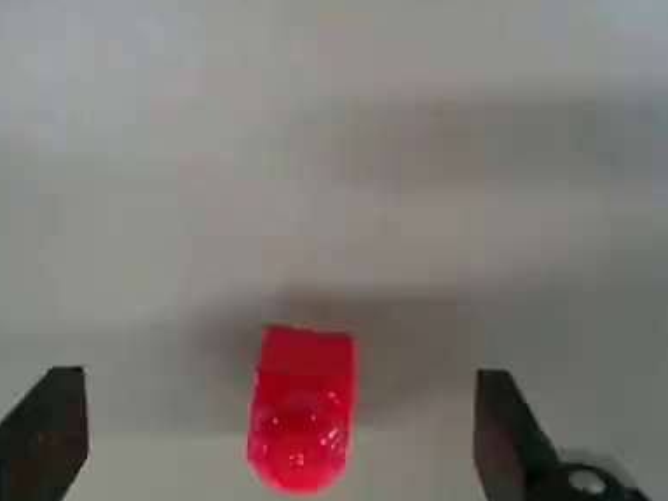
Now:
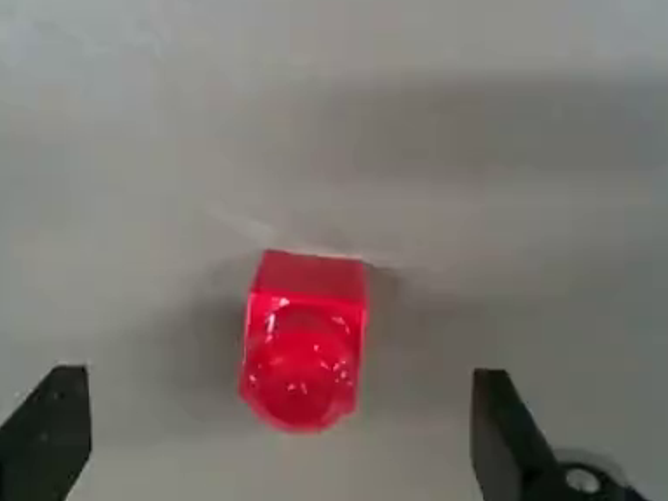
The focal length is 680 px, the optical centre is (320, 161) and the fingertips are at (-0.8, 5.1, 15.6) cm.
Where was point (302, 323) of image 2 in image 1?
[300, 399]
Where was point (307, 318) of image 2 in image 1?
[304, 394]
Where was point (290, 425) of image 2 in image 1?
[290, 488]
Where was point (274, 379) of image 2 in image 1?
[276, 450]
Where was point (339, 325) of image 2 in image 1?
[331, 399]
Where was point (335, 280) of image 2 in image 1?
[330, 353]
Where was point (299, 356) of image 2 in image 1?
[297, 429]
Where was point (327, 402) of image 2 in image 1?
[321, 468]
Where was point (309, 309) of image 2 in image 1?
[306, 385]
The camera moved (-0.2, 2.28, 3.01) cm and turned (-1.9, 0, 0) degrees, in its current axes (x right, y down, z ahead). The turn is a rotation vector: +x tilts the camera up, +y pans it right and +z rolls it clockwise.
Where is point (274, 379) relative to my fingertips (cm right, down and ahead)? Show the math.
Match in image 1: (276, 450)
Lens distortion: small
Corrected for the turn = (276, 450) rotated by (1.9, 0, 0) degrees = (277, 424)
Disparity in y = 424 − 379 = 45 px
Pixels from centre = 424 − 161 = 263 px
Depth = (focal length × move down − pixels from centre × move ahead) ÷ disparity = (680 × 2.28 − 263 × 3.01) ÷ 45 = (1550.4 − 791.63) ÷ 45 = 758.77 ÷ 45 = 16.9 cm
Right of the camera = (x − centre x) × depth ÷ focal length = (274 − 320) × 16.9 ÷ 680 = -1.1 cm
Down from the camera = (y − centre y) × depth ÷ focal length = (379 − 161) × 16.9 ÷ 680 = 5.4 cm
Offset = (right, down, depth) − fingertips = (-1.1, 5.4, 16.9) − (-0.8, 5.1, 15.6) = (-0.3, 0.3, 1.3) cm
Between the fingers? maybe
